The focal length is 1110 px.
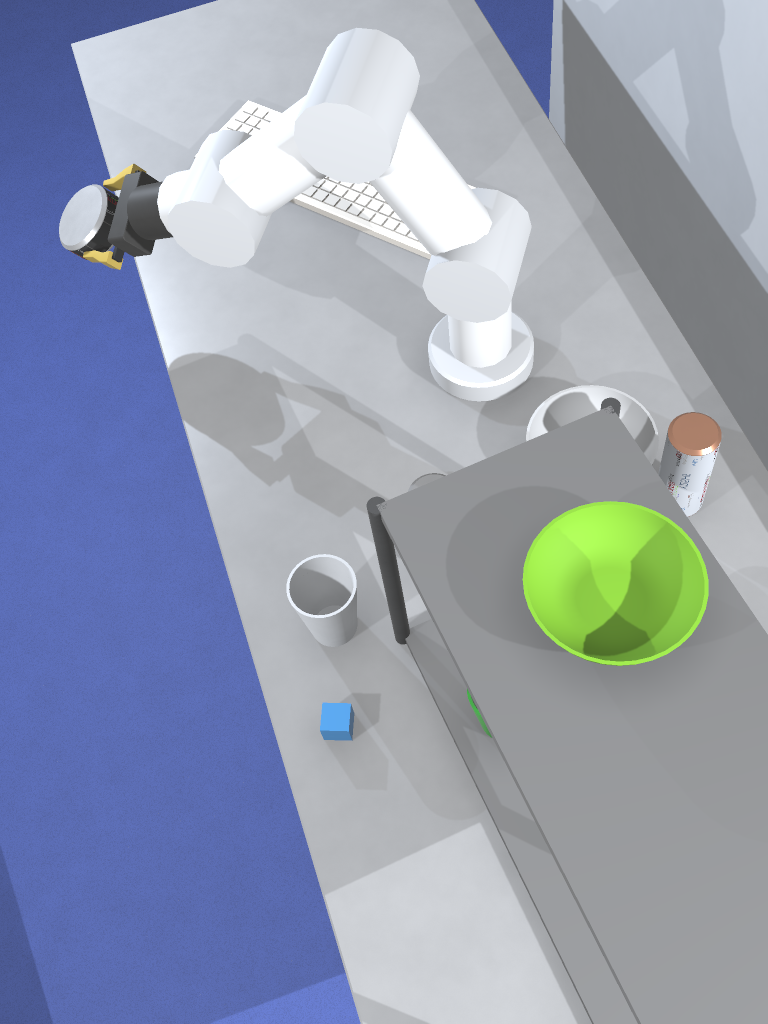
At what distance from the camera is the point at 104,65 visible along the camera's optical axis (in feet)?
5.61

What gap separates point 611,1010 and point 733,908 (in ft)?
0.90

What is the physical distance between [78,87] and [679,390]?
7.422ft

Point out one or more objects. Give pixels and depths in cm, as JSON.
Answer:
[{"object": "can", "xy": [88, 220], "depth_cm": 130.4}, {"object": "cup", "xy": [325, 595], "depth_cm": 119.0}]

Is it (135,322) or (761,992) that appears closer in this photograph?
(761,992)

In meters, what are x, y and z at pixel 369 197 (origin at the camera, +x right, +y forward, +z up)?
(-0.019, 1.491, 0.421)

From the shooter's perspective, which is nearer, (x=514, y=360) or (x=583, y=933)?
(x=583, y=933)

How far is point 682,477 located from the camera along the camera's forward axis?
3.773 feet

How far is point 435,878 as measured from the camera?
1.06 meters

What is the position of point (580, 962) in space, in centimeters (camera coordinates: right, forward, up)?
(17.6, 99.5, -40.3)

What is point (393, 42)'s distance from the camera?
3.438 feet

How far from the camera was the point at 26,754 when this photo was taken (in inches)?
80.38

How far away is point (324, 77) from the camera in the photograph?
1030mm

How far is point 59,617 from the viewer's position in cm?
217.8

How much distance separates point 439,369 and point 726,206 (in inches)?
23.07

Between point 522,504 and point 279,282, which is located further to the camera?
point 279,282

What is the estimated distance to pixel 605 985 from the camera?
3.228 feet

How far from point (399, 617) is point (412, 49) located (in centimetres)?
96.1
